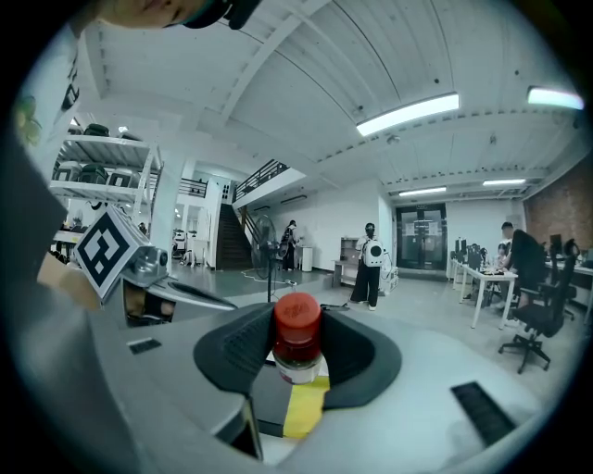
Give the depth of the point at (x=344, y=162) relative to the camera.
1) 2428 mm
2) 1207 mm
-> 1) 2428 mm
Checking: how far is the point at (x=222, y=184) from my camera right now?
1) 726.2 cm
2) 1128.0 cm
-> 1) 726.2 cm
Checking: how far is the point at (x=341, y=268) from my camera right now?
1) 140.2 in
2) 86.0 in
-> 1) 140.2 in
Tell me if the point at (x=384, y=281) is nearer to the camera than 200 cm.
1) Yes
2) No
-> 2) No
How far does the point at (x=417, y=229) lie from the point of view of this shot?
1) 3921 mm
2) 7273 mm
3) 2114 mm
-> 1) 3921 mm
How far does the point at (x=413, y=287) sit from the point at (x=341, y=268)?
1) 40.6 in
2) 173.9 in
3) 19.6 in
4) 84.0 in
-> 4) 84.0 in
